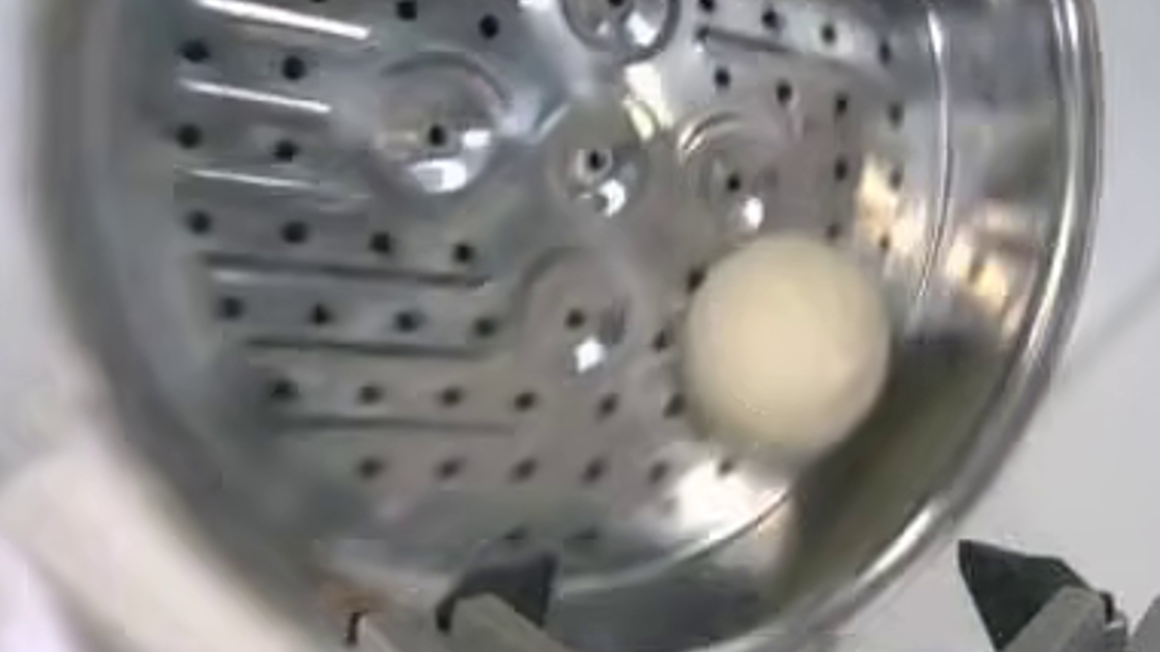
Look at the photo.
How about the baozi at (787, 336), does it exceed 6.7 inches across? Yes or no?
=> No.
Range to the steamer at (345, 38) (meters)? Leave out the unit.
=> 0.286
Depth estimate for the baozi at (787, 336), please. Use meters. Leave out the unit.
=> 0.315
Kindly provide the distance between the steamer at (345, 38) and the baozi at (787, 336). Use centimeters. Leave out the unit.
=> 15.6
